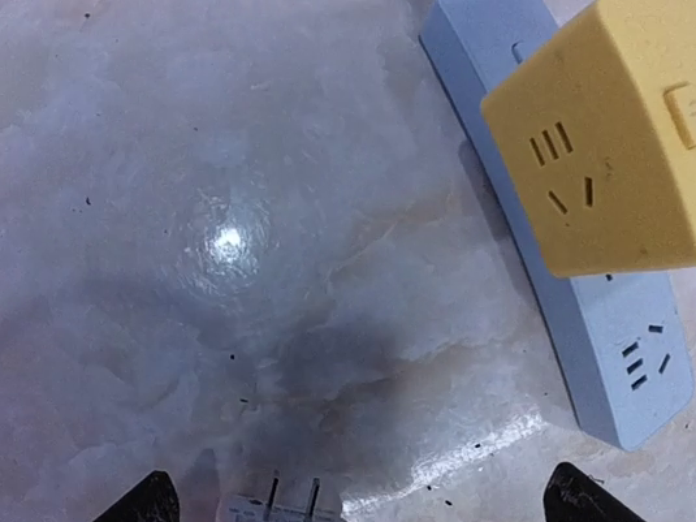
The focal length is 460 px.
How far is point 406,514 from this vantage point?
141mm

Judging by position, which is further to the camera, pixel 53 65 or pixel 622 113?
pixel 53 65

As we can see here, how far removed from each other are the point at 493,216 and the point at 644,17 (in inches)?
3.61

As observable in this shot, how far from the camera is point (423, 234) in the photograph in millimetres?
152

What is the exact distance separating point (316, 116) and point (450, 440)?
4.69 inches

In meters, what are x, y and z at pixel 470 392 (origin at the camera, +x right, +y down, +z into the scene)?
(0.042, 0.045, 0.149)

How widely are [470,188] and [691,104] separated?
90 millimetres

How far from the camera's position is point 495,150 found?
144 millimetres

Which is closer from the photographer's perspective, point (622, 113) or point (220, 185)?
point (622, 113)

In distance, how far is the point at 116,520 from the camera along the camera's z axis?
0.228ft

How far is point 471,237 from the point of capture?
0.15m

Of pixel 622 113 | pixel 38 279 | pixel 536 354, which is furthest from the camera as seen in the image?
pixel 536 354

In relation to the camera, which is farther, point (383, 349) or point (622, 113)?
point (383, 349)

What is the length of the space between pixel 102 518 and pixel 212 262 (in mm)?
86

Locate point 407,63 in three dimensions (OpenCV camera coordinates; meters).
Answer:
(0.022, -0.073, 0.158)

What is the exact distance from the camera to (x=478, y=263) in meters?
0.15

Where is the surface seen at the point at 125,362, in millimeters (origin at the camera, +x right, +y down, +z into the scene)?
(-71, 32, 133)

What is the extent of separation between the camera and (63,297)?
132 millimetres

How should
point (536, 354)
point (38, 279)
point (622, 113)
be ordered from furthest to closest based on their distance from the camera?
point (536, 354) → point (38, 279) → point (622, 113)

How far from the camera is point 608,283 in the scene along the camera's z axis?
0.13 metres

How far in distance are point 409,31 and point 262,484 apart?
0.17 metres

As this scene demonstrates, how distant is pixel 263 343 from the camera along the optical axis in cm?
14.1

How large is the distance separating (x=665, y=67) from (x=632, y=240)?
39 mm
